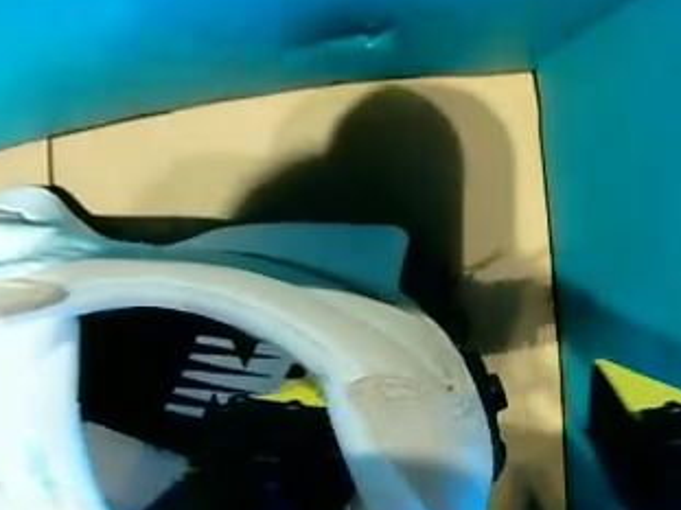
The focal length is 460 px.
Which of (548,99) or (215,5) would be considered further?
(548,99)

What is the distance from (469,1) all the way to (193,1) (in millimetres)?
64

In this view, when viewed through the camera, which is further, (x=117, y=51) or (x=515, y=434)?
(x=515, y=434)

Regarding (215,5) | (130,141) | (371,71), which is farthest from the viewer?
(130,141)

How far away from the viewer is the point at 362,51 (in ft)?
0.42

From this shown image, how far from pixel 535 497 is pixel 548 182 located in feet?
0.49

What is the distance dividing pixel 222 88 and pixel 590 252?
0.458 ft

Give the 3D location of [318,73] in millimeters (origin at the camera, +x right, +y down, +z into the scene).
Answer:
(-10, -60, 148)

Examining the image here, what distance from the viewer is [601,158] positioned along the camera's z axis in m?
0.12

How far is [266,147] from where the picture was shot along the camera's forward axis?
169mm

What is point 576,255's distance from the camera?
14.9cm

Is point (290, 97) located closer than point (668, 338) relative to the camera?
No

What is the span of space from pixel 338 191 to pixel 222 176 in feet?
0.15

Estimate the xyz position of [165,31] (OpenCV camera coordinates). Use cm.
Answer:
(-4.6, -5.0, 9.8)

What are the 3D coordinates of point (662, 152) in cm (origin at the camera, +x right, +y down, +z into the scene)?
(7.7, -2.4, 9.0)

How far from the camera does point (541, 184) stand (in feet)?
0.55

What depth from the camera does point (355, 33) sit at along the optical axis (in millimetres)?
114

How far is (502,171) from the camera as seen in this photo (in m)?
0.17

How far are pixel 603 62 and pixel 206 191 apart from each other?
145 millimetres

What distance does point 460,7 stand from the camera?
0.324ft

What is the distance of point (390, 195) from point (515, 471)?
136mm

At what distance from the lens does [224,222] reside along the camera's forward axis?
0.569 ft

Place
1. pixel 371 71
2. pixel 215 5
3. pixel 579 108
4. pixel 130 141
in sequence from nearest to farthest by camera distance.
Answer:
pixel 215 5 < pixel 579 108 < pixel 371 71 < pixel 130 141
